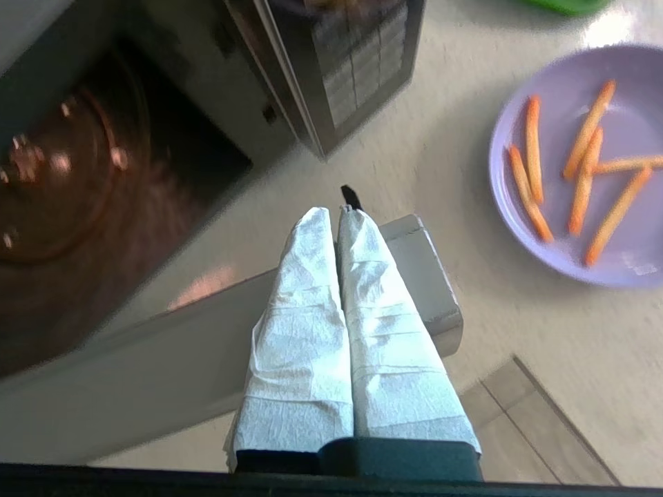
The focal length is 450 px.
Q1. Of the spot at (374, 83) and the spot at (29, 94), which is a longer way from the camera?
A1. spot at (374, 83)

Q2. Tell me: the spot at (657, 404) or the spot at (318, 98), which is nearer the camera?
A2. spot at (318, 98)

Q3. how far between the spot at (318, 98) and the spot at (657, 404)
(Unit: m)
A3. 0.36

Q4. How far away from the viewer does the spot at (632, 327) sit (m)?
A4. 0.38

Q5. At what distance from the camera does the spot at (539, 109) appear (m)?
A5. 0.39

